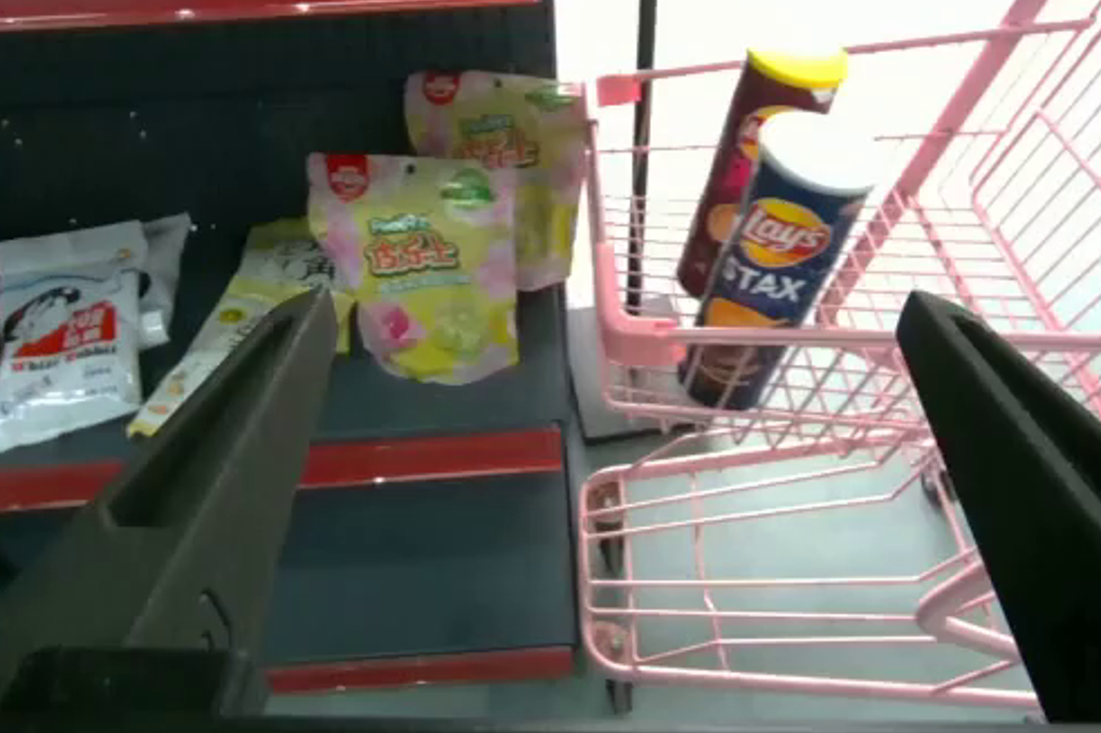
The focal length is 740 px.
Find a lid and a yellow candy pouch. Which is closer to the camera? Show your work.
Lid: pixel (817, 149), depth ≈ 39.7 cm
Yellow candy pouch: pixel (413, 227), depth ≈ 58.6 cm
Compare the depths: 39.7 < 58.6
Closer: lid
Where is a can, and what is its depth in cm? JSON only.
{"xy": [788, 81], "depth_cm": 46.2}
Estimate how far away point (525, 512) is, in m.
1.016
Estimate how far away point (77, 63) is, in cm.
67.6
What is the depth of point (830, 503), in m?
1.157
